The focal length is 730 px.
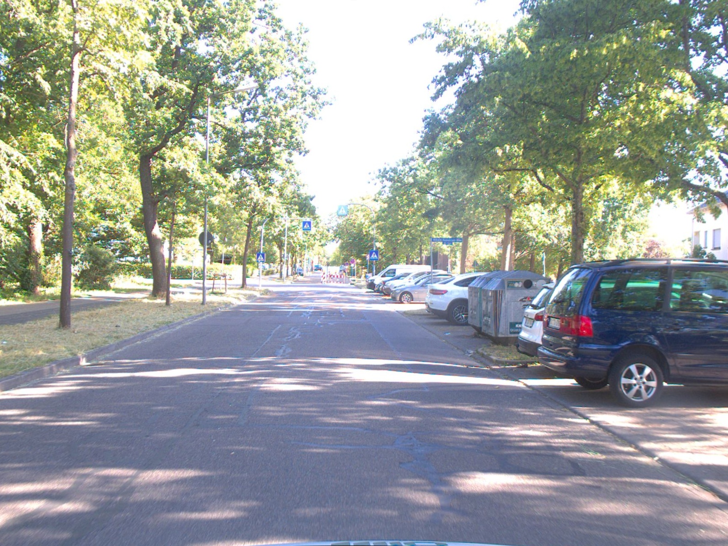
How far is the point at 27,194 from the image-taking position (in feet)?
87.1

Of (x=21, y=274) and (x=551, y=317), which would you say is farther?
(x=21, y=274)

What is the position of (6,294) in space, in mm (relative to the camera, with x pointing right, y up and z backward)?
(-13625, -789, -27771)

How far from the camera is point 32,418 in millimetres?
8096

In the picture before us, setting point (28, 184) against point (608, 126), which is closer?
point (608, 126)

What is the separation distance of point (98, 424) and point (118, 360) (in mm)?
6272

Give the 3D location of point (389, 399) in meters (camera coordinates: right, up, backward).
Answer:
(0.31, -1.49, -9.08)

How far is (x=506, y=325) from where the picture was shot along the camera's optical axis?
1593 cm

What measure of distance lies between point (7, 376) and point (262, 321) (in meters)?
12.2

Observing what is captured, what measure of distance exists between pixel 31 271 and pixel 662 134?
26.9m

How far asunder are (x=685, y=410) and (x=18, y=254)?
26.7 meters

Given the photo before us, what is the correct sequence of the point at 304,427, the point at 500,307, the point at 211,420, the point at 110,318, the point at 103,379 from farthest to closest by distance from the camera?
1. the point at 110,318
2. the point at 500,307
3. the point at 103,379
4. the point at 211,420
5. the point at 304,427

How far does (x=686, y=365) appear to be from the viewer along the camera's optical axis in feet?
29.8

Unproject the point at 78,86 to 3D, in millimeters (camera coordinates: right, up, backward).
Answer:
(-6656, 4138, -16955)

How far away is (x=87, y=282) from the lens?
41.1m

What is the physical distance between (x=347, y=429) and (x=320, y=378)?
3.41 m

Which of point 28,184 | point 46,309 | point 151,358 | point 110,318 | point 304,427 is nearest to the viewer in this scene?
point 304,427

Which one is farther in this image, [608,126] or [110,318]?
[110,318]

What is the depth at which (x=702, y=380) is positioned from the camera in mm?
9224

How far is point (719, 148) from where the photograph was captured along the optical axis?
12376 millimetres

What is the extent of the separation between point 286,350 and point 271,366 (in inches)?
89.6

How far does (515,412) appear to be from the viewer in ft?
27.7

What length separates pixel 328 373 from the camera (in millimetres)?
11228
